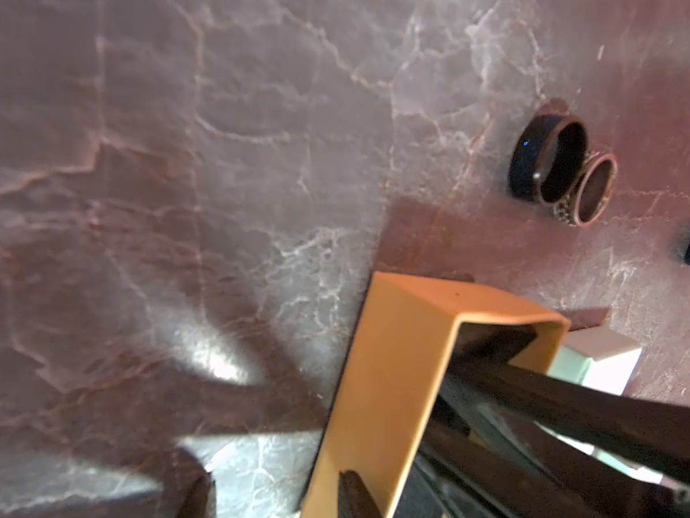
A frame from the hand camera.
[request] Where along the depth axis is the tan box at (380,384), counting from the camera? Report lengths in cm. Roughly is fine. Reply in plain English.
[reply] It's roughly 9 cm from the lens.
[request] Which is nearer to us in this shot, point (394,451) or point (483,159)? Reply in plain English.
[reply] Point (394,451) is nearer.
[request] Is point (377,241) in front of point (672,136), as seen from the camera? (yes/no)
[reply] Yes
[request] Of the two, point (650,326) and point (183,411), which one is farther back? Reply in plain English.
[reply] My answer is point (650,326).
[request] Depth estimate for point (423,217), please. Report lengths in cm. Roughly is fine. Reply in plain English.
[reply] Maybe 10 cm.
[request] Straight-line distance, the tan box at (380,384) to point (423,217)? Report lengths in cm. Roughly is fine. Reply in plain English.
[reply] That's roughly 4 cm.
